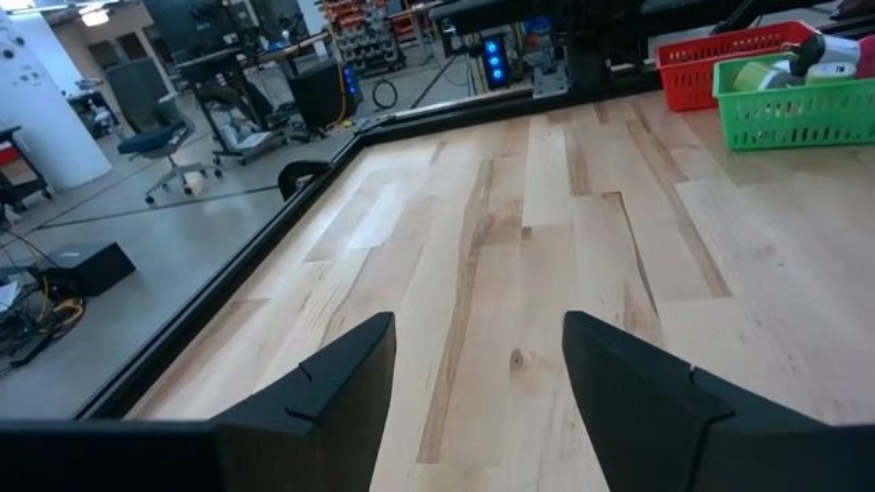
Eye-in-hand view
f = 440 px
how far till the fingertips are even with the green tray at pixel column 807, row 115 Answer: About 28.1 cm
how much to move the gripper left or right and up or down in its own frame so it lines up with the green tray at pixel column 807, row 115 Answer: Right by 29.0 cm; up by 3.7 cm
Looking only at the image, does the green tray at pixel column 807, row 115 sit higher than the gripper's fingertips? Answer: Yes
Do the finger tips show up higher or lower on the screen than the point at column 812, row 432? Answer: Higher
